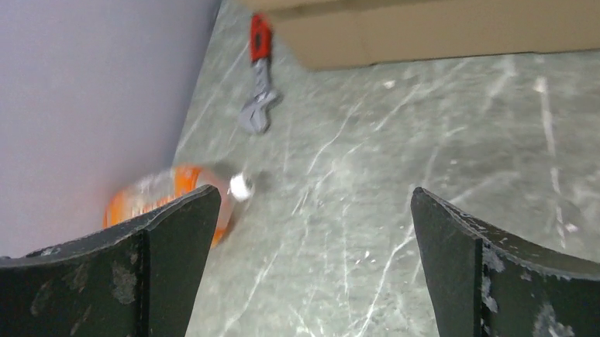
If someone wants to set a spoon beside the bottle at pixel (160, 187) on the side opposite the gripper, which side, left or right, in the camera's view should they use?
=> Left.
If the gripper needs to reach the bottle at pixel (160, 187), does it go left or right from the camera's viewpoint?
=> Left.
